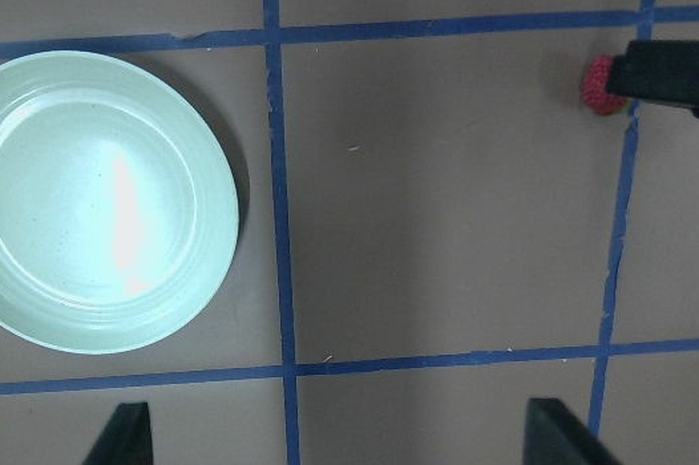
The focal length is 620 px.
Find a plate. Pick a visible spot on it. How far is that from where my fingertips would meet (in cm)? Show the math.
Where the fingertips would meet: pixel (336, 413), depth ≈ 15.9 cm
Plate: pixel (83, 198), depth ≈ 41.7 cm
Ahead = object depth − fingertip depth = 41.7 − 15.9 = 25.8 cm
Right of the fingertips ≈ -15.2 cm
Down from the fingertips ≈ -8.2 cm
Total distance = √(ahead² + right² + down²) = √(25.8² + (-15.2)² + (-8.2)²) = 31.0 cm
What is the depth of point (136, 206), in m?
0.420
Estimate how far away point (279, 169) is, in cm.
42.1
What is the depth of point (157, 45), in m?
0.393
